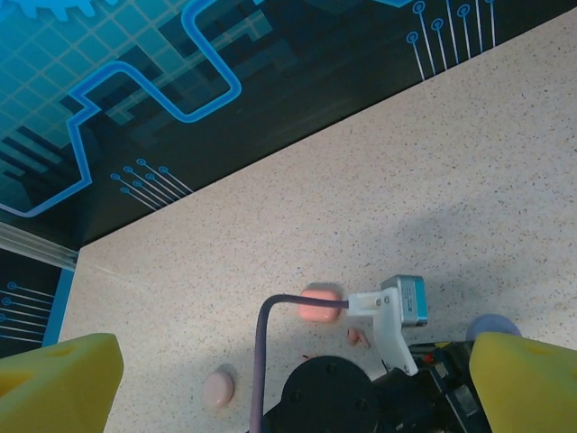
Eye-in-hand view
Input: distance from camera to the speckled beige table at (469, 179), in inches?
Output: 18.6 in.
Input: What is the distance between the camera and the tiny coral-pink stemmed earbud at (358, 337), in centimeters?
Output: 44.6 cm.
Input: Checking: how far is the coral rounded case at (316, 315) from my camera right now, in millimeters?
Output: 475 mm.
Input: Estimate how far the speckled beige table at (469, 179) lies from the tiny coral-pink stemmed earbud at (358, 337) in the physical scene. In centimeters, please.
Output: 25.7 cm.
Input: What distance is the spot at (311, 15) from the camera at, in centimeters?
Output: 48.6 cm.
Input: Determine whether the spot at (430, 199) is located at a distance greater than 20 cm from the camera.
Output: Yes.
